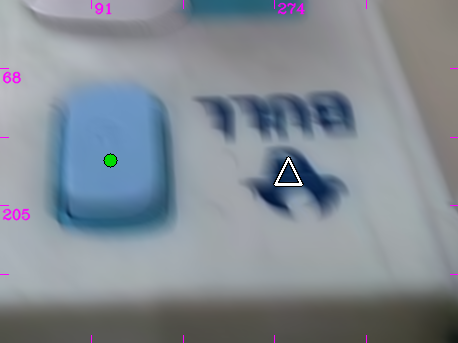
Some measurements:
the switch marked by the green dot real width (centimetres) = 1.3
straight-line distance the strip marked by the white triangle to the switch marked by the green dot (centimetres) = 2.0
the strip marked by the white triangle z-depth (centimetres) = 8.1
